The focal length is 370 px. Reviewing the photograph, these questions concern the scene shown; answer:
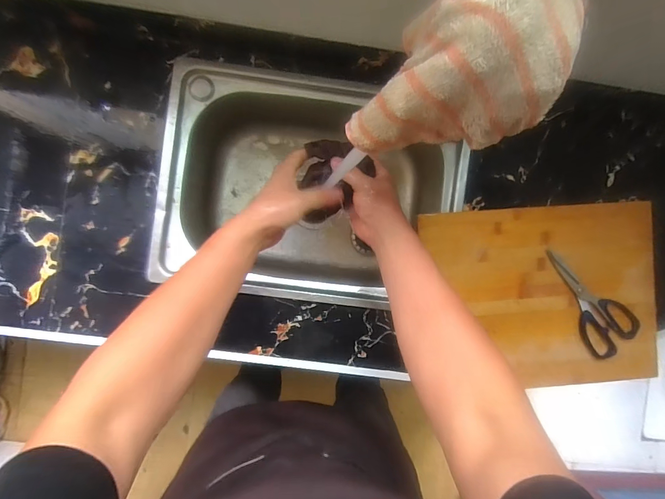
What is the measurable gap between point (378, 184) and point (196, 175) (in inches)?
14.70

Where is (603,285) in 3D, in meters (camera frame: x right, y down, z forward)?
(0.439, 0.059, 0.598)

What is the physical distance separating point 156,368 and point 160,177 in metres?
0.327

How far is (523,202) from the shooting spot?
59.7 cm

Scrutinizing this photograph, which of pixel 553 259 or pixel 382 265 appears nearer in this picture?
pixel 382 265

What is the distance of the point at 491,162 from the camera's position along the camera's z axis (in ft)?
1.925

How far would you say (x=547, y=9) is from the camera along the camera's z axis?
0.740 feet

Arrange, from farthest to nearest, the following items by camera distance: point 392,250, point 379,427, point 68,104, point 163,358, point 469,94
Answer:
point 379,427
point 68,104
point 392,250
point 163,358
point 469,94

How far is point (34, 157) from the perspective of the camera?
1.724ft

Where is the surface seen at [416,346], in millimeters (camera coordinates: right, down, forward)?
(86, 100, 382)

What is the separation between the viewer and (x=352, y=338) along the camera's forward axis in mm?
587

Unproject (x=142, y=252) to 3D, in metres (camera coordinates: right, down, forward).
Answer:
(-0.286, 0.005, 0.556)

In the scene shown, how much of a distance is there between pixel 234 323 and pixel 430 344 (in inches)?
16.45

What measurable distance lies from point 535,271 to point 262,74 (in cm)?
51.4

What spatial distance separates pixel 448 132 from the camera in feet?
0.996

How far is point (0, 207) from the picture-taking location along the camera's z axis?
1.717 feet

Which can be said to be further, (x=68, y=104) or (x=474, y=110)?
(x=68, y=104)

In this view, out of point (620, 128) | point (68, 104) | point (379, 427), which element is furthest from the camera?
point (379, 427)

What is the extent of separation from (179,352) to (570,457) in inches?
62.21

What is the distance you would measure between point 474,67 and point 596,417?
61.90 inches

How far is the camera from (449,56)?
0.249m

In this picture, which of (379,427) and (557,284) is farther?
(379,427)

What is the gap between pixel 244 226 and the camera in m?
0.401
